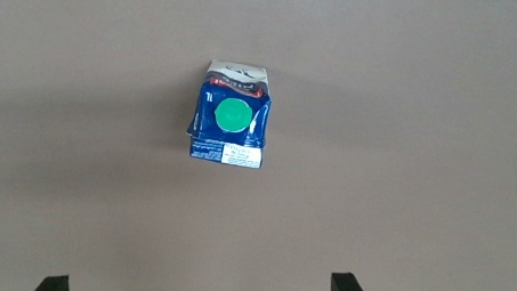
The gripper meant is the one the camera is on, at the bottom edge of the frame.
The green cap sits 26.6 cm from the gripper's fingertips.
